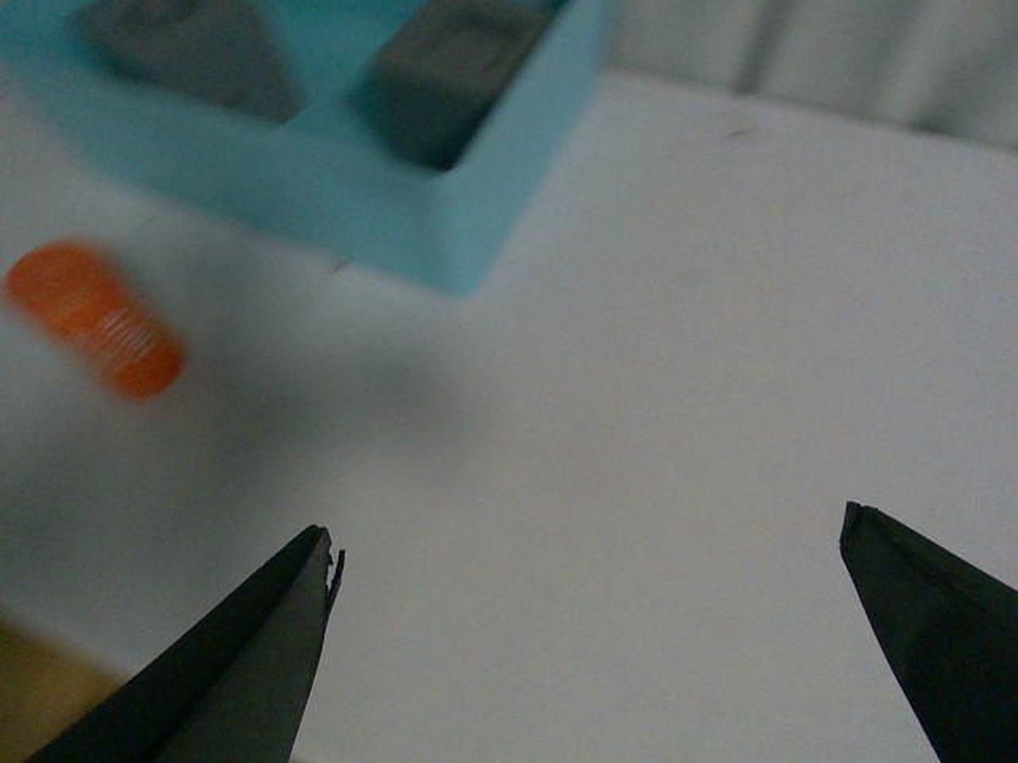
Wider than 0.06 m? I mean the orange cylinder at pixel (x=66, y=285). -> no
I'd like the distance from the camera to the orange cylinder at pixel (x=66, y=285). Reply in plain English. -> The distance from the camera to the orange cylinder at pixel (x=66, y=285) is 0.298 m.
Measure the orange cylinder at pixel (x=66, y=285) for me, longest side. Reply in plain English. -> From one end to the other, the orange cylinder at pixel (x=66, y=285) is roughly 0.095 m.
